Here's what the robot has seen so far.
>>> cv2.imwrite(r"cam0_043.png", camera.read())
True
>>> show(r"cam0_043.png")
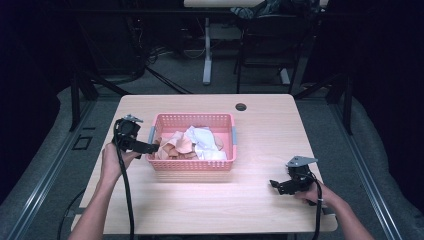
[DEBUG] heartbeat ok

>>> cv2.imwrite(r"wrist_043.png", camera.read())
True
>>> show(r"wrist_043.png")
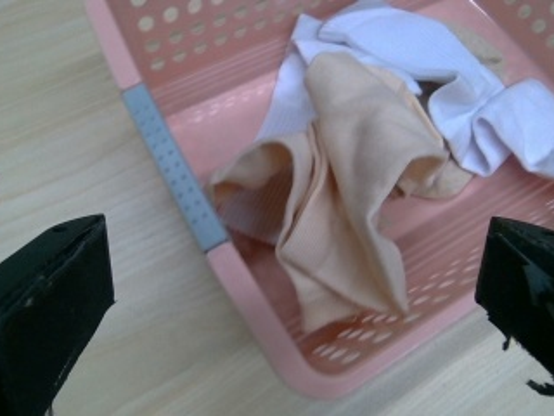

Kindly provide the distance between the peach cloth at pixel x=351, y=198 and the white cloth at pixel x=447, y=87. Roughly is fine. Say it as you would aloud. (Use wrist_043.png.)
Eleven centimetres.
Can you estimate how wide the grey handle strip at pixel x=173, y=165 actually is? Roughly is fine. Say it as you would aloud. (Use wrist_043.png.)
One centimetre.
